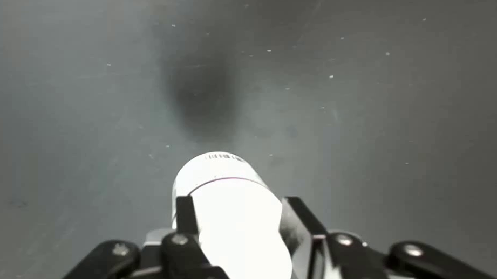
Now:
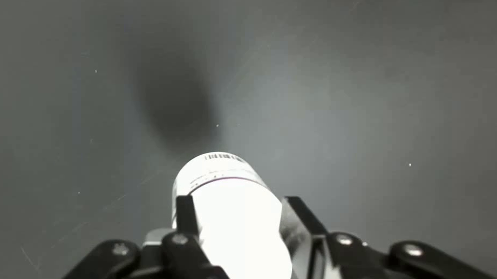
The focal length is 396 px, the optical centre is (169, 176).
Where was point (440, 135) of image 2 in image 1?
out of view
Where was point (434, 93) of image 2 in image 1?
hidden
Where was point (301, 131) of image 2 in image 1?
out of view
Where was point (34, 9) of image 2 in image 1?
out of view
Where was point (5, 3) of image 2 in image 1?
out of view
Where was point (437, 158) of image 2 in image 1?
out of view
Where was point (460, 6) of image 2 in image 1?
hidden
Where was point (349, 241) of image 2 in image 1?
on the gripper
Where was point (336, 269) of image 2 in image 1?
on the gripper
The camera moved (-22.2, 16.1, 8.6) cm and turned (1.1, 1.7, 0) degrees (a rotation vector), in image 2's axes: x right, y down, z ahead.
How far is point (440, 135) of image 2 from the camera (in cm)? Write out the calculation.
Same point in image 1: out of view, so can't triangulate
Depth ≈ 33.4 cm
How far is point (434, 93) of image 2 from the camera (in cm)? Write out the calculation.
Same point in image 1: hidden, so can't triangulate
Depth ≈ 32.4 cm
